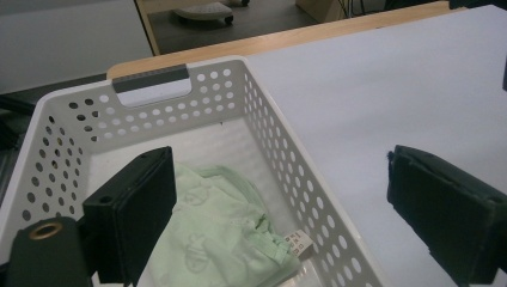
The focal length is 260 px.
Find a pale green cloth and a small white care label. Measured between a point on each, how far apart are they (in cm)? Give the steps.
Pale green cloth: pixel (220, 249), depth ≈ 20.6 cm
Small white care label: pixel (300, 240), depth ≈ 21.6 cm
Offset in the image plane ≈ 6.6 cm
Depth offset = 21.6 - 20.6 = 1.0 cm
Total distance = sqrt(offset in the image plane^2 + depth offset^2) = sqrt(6.6^2 + 1.0^2) = 6.7 cm
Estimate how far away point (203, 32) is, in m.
1.767
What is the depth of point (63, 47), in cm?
119.3
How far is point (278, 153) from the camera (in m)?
0.246
